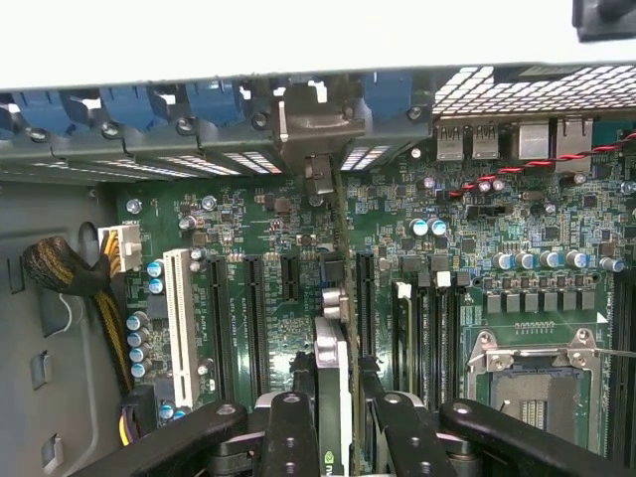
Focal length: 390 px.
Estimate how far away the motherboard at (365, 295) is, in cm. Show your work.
True size ≈ 27.6 cm
Edge pixels: (127, 290), (612, 302)
Size in pixels = √((612 - 127)² + (302 - 290)²) = 485 px
Distance from the camera = focal length × true size / size in pixels = 390 × 27.6 / 485 = 22.2 cm
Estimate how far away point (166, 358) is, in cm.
22.5
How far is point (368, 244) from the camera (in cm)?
21.8
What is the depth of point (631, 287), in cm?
21.5
